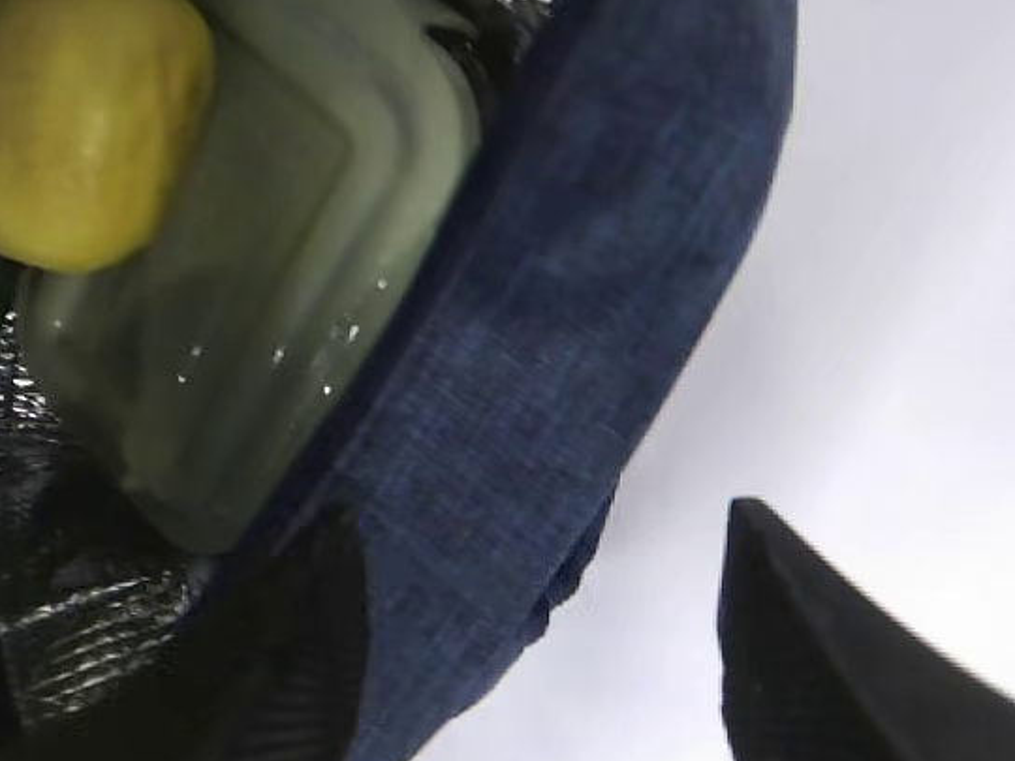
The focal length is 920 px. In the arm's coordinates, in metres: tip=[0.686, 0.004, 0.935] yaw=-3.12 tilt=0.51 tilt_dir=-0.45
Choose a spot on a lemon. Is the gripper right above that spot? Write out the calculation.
Lemon: at (78, 77)
Going straight down, the gripper lands at: (760, 369)
Gap right in the image ~ -0.115 m
Gap up in the image ~ 0.069 m
Image right, in the arm's axes = (cos(yaw), sin(yaw)) = (cos(-3.12), sin(-3.12)) = (-1.000, -0.022)
Image up, in the arm's axes = (-sin(yaw), cos(yaw)) = (0.022, -1.000)
Move = gap right * image right + gap up * image up = -0.115 * (-1.000, -0.022) + 0.069 * (0.022, -1.000) = (0.117, -0.066) m
Target = tip + move = (0.686, 0.004) + (0.117, -0.066) = (0.803, -0.062) m
Length of the move = sqrt(0.117**2 + (-0.066)**2) = 0.134 m
Lined up (within 0.02 m)? 0.134 >= 0.02, so no
